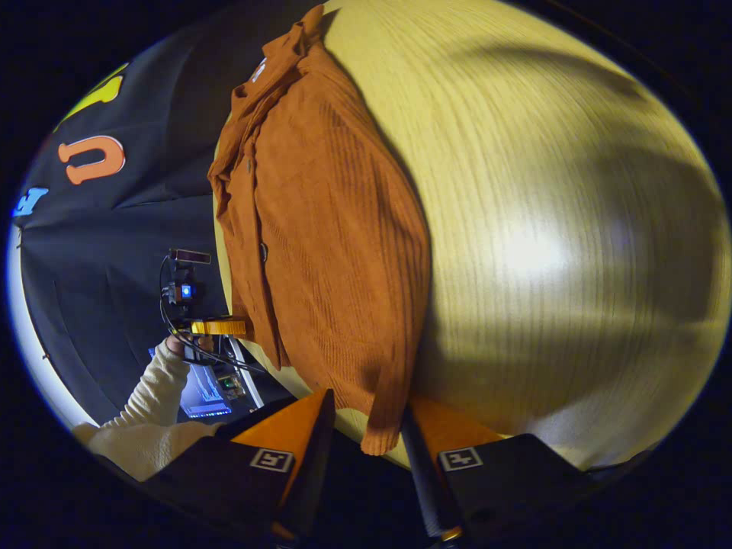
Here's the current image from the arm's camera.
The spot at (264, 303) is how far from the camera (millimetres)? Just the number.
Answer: 258
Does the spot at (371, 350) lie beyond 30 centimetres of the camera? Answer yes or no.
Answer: No.
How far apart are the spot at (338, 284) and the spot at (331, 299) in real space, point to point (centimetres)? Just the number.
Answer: 1.7
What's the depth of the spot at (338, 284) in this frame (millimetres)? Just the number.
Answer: 148
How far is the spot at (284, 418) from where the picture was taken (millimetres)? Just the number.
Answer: 96
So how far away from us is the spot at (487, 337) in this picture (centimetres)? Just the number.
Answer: 8.9
